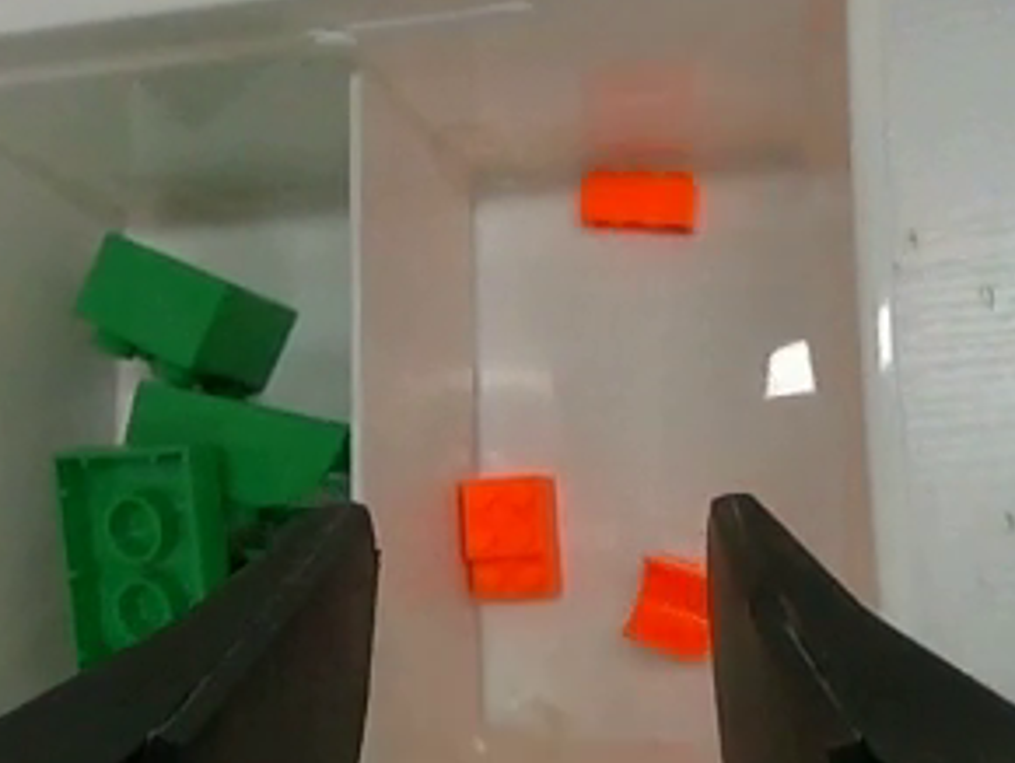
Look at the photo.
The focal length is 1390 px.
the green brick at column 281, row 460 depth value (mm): 265
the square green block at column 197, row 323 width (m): 0.02
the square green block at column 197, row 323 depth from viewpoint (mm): 275
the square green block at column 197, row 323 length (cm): 4
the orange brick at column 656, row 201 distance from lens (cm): 28
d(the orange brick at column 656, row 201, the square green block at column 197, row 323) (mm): 96
